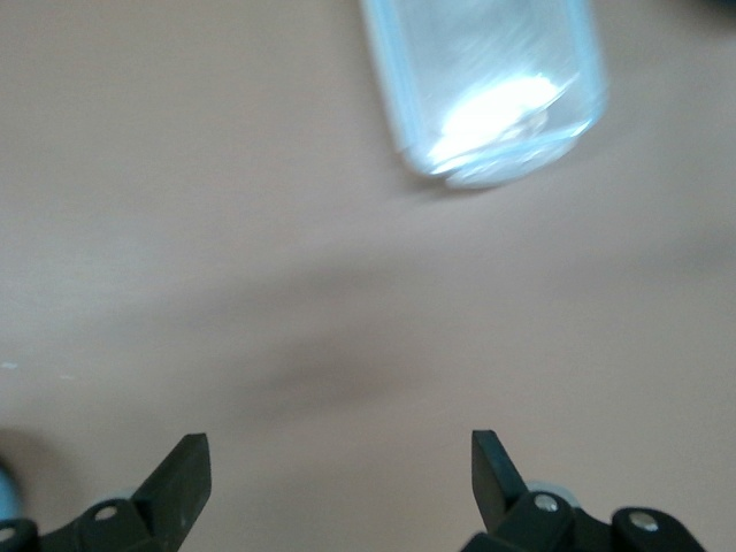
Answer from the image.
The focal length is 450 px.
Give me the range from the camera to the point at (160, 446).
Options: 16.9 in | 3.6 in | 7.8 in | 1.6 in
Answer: 16.9 in
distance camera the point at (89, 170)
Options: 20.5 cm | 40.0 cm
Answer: 40.0 cm
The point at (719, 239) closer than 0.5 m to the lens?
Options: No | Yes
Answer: Yes
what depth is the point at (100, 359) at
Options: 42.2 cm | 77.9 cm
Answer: 42.2 cm
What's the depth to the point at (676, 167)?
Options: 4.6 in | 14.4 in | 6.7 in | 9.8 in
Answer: 14.4 in
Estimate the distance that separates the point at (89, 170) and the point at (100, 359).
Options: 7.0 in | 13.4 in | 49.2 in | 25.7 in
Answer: 7.0 in
